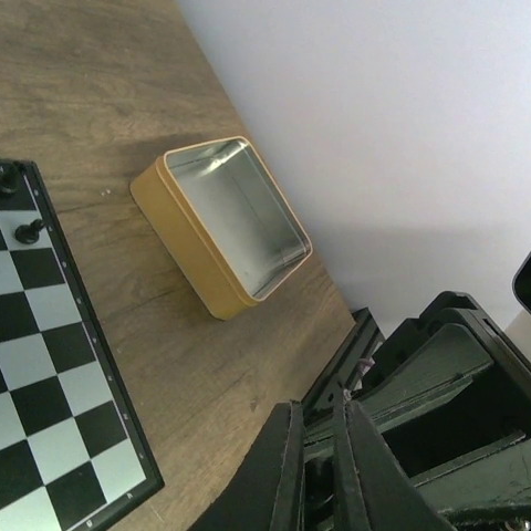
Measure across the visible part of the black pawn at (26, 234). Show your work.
Actual size ≈ 2.1 cm
Endpoints: (17, 238), (43, 228)
Size in the image = √((43 − 17)² + (238 − 228)²) = 28 px
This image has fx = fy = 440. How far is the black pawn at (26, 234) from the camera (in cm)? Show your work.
Depth = focal length × actual size / size in the image = 440 × 2.1 / 28 = 33.0 cm
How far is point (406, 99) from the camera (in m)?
0.67
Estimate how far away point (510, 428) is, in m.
0.14
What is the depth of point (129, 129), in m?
0.49
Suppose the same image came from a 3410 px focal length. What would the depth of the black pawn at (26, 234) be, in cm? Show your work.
Depth = focal length × actual size / size in the image = 3410 × 2.1 / 28 = 255.8 cm
